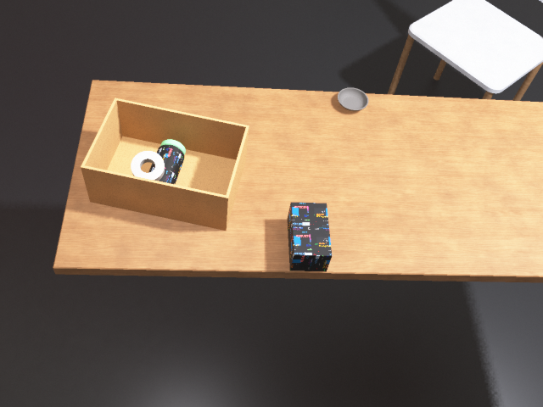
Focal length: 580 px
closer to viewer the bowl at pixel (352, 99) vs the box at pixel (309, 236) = The box.
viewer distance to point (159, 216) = 1.25 m.
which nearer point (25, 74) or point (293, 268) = Point (293, 268).
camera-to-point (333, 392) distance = 1.86 m.
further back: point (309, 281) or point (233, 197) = Point (309, 281).
